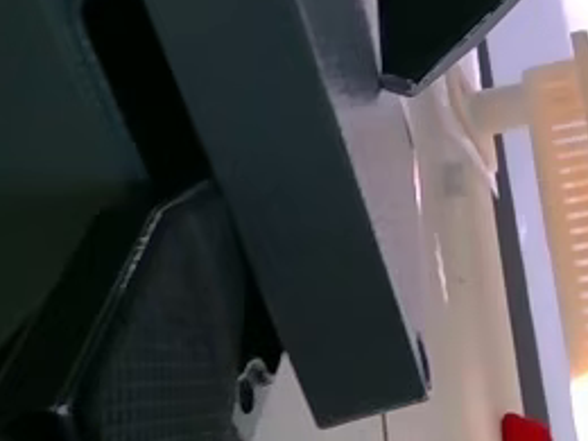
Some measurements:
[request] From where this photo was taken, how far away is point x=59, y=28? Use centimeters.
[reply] 8.7
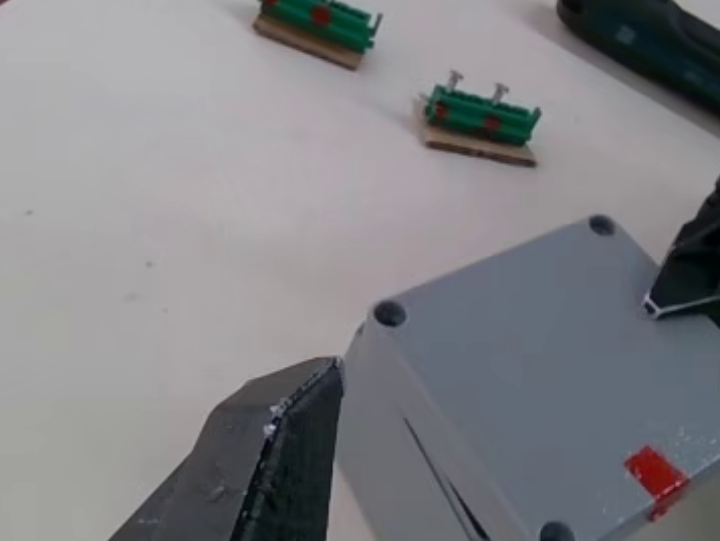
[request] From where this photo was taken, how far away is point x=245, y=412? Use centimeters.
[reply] 7.5
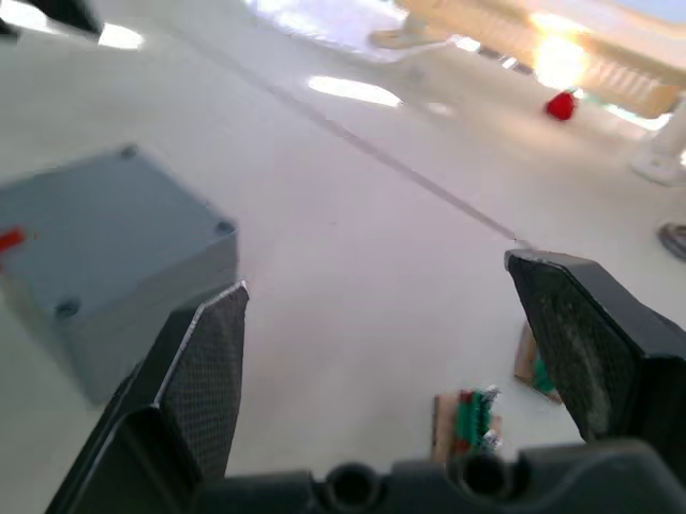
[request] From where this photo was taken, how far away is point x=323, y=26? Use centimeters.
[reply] 50.6
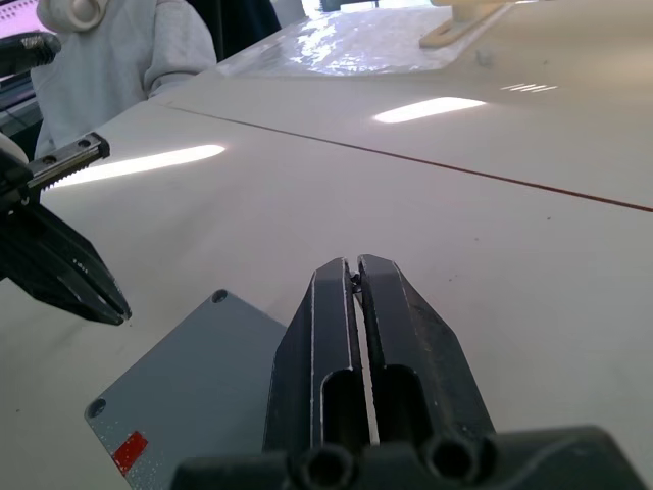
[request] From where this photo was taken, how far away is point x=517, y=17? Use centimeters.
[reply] 44.0
